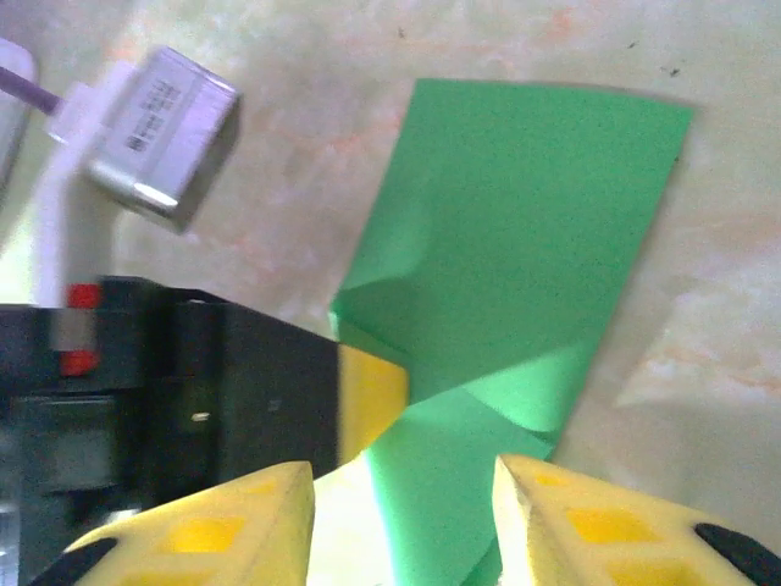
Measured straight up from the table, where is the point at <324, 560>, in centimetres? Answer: 0.0 centimeters
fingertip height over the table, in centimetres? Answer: 6.9 centimeters
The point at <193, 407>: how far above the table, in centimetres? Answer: 6.8 centimeters
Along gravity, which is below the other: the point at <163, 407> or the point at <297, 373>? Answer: the point at <297, 373>
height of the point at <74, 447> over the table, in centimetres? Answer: 9.9 centimeters
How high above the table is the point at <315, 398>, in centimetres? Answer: 4.6 centimeters
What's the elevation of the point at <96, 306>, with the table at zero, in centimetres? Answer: 9.8 centimeters
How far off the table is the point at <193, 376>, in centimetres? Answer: 6.9 centimeters
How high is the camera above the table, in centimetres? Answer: 15.5 centimeters
